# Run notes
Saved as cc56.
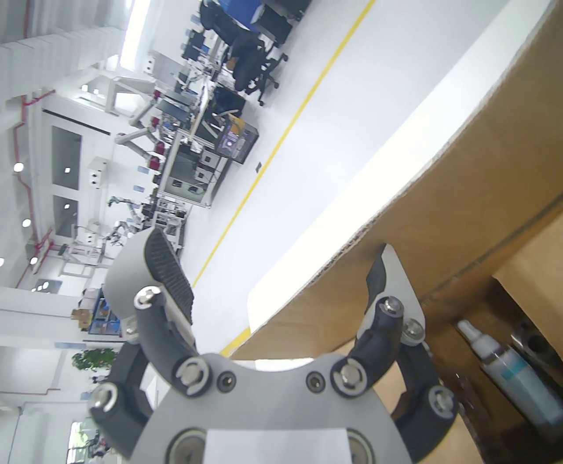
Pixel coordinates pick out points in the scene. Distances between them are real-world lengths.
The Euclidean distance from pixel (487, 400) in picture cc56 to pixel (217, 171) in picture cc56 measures 3.4 m.
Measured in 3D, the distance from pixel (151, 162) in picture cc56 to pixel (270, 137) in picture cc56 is 2.1 m.
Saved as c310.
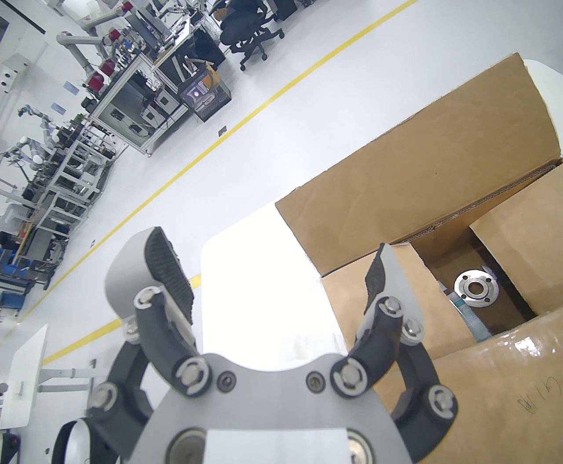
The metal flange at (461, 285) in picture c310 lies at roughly 0.3 m from the camera.
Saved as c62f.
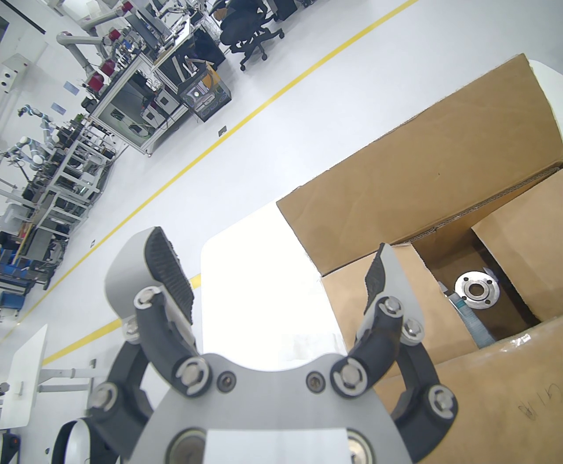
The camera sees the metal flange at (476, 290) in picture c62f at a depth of 0.3 m.
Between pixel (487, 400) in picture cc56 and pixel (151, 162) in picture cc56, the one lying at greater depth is pixel (151, 162) in picture cc56.
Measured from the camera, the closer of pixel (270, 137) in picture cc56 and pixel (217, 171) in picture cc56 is pixel (270, 137) in picture cc56.
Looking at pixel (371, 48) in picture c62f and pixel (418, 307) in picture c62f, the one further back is pixel (371, 48) in picture c62f.
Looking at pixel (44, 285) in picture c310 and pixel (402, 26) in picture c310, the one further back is pixel (44, 285) in picture c310.
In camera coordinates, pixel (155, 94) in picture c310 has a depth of 2.7 m.
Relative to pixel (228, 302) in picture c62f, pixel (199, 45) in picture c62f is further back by 2.4 m.
